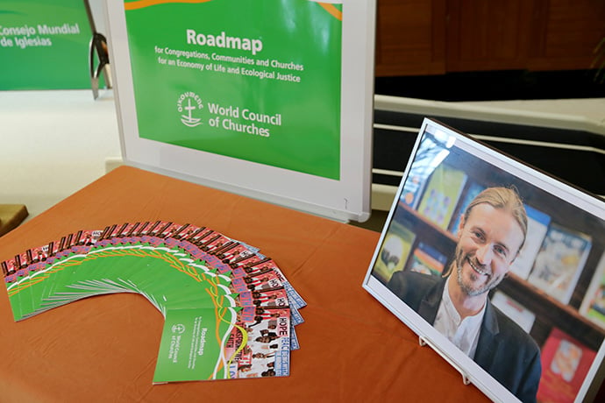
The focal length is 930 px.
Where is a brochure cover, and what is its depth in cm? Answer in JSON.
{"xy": [222, 346], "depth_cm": 136.2}
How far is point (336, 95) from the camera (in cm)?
165.0
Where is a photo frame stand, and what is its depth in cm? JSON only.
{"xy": [445, 357], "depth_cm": 130.9}
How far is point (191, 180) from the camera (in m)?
1.947
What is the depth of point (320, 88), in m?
1.666
